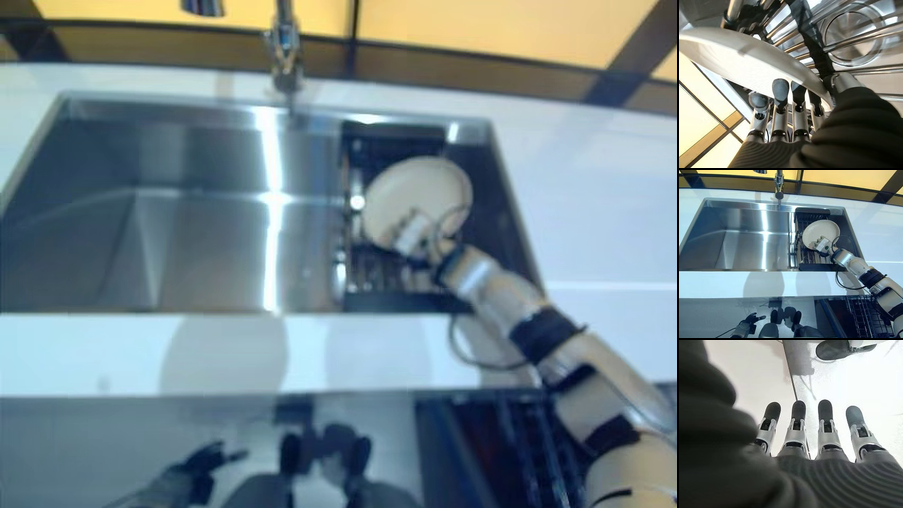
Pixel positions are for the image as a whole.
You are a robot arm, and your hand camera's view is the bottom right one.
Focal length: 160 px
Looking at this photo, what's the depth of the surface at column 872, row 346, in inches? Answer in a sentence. The distance between the lens and the surface at column 872, row 346 is 15.8 in.
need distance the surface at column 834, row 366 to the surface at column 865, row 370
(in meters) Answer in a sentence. From the surface at column 834, row 366 to the surface at column 865, row 370 it is 0.088 m.
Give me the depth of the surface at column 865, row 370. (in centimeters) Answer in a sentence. The surface at column 865, row 370 has a depth from the camera of 43.9 cm.
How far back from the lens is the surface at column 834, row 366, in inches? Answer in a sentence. Relative to the camera, the surface at column 834, row 366 sits at a depth of 18.0 in.
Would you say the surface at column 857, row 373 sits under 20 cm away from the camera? No
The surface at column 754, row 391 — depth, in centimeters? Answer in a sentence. Relative to the camera, the surface at column 754, row 391 sits at a depth of 25.7 cm.
